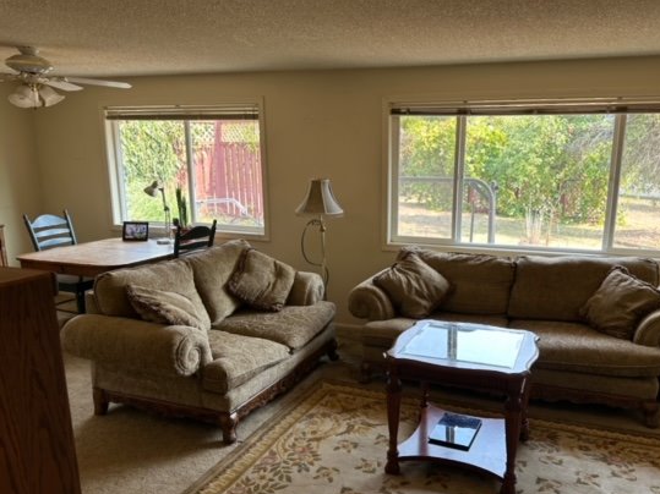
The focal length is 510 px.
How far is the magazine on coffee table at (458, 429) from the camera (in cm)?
266.6
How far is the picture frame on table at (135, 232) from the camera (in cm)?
462.9
